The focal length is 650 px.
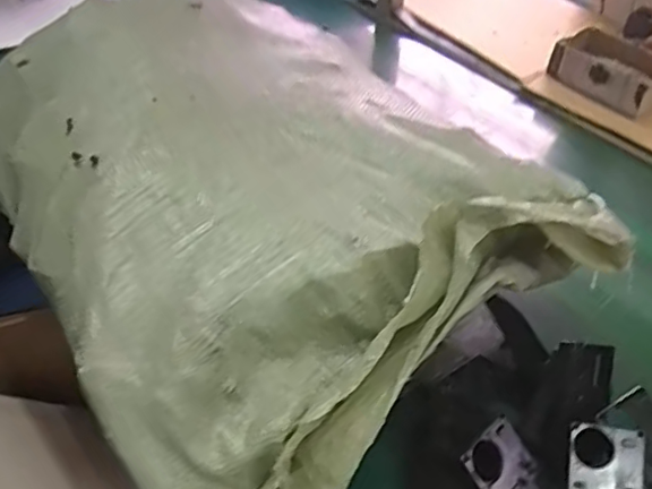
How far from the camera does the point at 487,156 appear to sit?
591mm

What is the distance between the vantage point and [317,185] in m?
0.544

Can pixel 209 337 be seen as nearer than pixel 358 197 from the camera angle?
Yes

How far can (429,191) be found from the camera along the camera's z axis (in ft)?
1.861

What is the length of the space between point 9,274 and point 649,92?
4.550ft

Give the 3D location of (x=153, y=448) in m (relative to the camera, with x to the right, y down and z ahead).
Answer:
(-0.121, 0.144, 0.453)

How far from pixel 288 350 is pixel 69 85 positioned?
0.364m

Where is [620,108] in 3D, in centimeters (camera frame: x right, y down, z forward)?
(47.7, -21.9, 106.5)

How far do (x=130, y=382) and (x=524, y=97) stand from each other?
0.912 metres

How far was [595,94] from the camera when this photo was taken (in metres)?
1.103

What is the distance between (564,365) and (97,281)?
0.378 m

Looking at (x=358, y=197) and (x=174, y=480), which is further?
(x=358, y=197)

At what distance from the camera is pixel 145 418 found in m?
0.453

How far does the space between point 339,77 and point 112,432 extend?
0.404 meters

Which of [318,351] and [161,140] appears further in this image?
[161,140]

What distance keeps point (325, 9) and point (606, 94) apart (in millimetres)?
701

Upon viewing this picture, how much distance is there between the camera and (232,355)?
18.51 inches

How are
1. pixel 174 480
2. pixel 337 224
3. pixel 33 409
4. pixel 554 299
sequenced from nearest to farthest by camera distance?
pixel 174 480, pixel 337 224, pixel 554 299, pixel 33 409

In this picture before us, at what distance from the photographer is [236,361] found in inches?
18.56

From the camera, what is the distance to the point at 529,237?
0.573 m

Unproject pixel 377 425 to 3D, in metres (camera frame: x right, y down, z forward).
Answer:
(0.034, 0.120, 0.425)

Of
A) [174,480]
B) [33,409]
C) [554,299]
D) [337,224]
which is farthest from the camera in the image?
[33,409]

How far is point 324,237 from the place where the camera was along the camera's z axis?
499 millimetres
